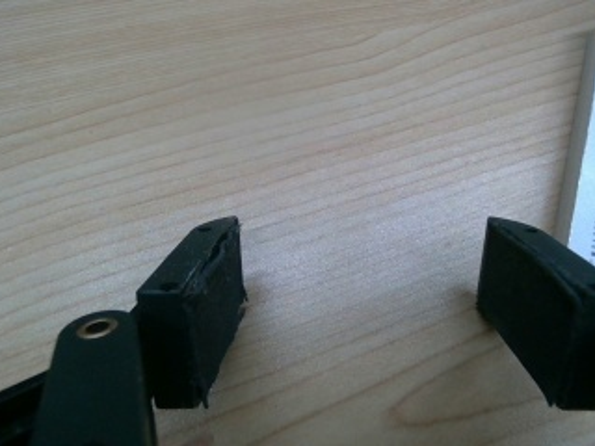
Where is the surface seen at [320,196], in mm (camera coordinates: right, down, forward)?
(7, -8, 122)

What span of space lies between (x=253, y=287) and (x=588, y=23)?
6.77 inches

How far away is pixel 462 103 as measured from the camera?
0.139 meters

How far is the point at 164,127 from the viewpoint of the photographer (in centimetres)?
14.0

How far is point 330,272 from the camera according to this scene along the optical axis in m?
0.110

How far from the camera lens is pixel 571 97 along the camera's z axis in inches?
5.43

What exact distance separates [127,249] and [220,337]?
52 millimetres

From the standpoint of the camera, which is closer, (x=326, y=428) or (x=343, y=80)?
(x=326, y=428)

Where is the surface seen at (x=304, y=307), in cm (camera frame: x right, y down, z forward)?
(0.2, 2.2, 10.5)

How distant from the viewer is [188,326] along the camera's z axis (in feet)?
0.216

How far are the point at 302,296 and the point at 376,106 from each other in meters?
0.073

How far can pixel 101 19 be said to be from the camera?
6.83 inches

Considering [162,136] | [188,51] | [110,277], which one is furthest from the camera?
[188,51]

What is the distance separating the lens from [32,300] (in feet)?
0.363

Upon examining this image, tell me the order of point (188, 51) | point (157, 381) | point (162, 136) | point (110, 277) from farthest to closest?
point (188, 51) > point (162, 136) > point (110, 277) > point (157, 381)

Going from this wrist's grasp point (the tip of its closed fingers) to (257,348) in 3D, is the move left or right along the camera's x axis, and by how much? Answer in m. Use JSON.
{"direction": "left", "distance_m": 0.026}

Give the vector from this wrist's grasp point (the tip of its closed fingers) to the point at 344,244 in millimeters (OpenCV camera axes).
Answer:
(-3, -2, 1)

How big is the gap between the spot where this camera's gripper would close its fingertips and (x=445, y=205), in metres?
0.031

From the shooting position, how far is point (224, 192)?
125mm

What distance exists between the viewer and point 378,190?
12.2cm

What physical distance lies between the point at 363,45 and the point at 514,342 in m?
0.125

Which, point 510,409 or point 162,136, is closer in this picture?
point 510,409

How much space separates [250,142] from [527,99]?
0.099 m

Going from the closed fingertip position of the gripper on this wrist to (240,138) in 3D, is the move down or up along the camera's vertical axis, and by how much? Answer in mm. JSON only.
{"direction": "up", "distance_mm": 36}

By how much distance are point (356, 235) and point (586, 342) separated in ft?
0.210

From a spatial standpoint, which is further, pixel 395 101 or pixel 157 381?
pixel 395 101

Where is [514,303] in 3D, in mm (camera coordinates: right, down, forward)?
(42, 16, 75)
